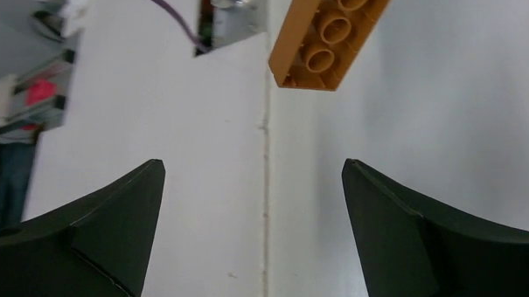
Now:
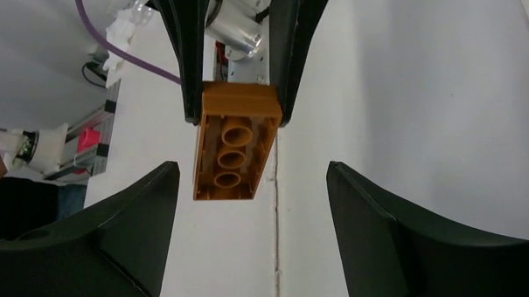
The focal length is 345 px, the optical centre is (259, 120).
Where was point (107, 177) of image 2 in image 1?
[66, 132]
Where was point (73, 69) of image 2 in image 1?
[19, 18]
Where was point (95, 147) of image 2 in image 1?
[50, 99]
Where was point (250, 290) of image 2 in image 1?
[233, 239]
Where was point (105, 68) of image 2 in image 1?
[64, 15]
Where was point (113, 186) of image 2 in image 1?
[72, 141]
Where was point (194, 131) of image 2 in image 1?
[172, 82]
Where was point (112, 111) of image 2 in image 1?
[71, 61]
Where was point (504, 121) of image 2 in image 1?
[505, 71]
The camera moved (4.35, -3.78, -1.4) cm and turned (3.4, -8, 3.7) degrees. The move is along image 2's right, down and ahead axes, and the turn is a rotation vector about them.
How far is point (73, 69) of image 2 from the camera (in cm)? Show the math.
Same point in image 1: (19, 18)
Lens distortion: small
With the camera's turn undone = (19, 18) rotated by (-3.4, 8, -3.7) degrees = (82, 60)
Disparity in x = 82 - 73 = 9 px, too small to triangulate
Estimated depth ≈ 139.8 cm
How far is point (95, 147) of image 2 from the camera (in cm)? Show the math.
Same point in image 1: (50, 99)
Lens distortion: small
With the camera's turn undone = (50, 99) rotated by (-3.4, 8, -3.7) degrees = (111, 131)
Disparity in x = 111 - 95 = 16 px
Pixels from centre = 111 - 259 = -148 px
Depth = (focal length × move right - pixels from centre × move ahead) / disparity = (345 × 4.35 - (-148) × (-1.4)) / 16 = (1500.75 - 207.2) / 16 = 1293.55 / 16 = 80.8 cm
